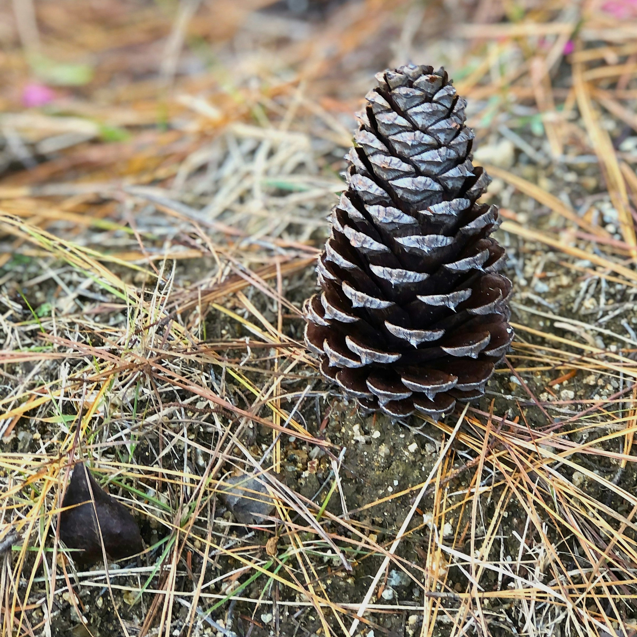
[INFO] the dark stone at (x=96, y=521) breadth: 2.5 cm
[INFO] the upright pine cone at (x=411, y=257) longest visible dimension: 9.6 cm
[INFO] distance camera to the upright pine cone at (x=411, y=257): 31.2 cm
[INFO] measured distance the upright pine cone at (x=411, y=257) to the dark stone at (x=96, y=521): 11.1 cm
